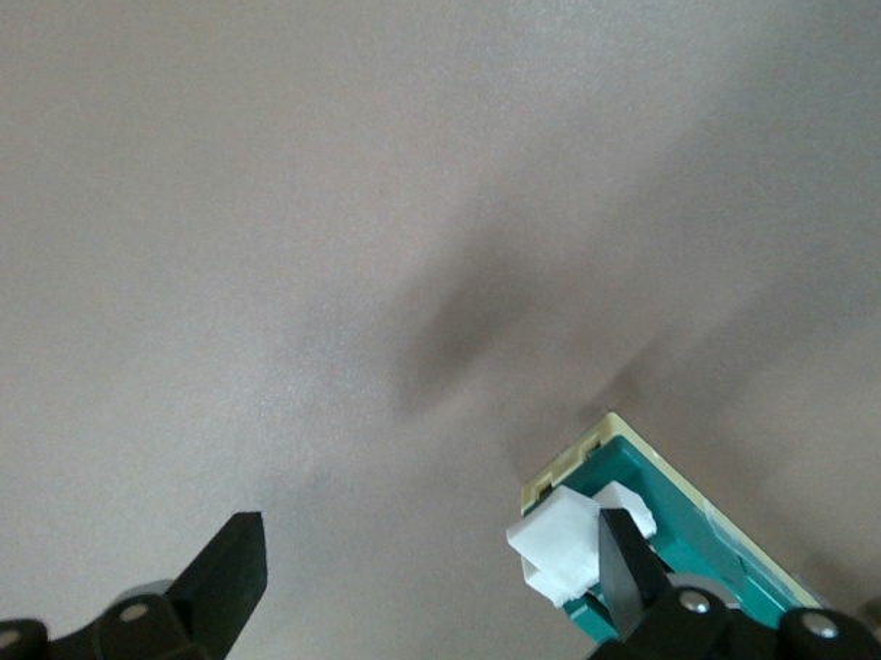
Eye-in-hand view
The end effector points straight at the white lever at <559, 546> after shifting 36 millimetres to the right and 3 millimetres down.
